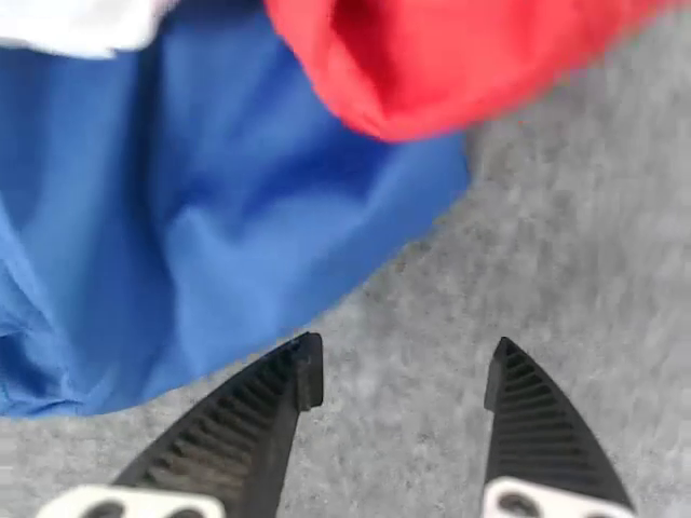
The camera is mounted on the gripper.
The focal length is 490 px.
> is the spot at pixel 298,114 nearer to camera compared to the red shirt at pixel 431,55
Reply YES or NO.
NO
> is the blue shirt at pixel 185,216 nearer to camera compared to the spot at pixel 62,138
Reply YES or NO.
NO
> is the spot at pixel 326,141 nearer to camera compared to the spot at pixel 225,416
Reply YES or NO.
NO
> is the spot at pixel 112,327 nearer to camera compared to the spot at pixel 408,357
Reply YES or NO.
YES
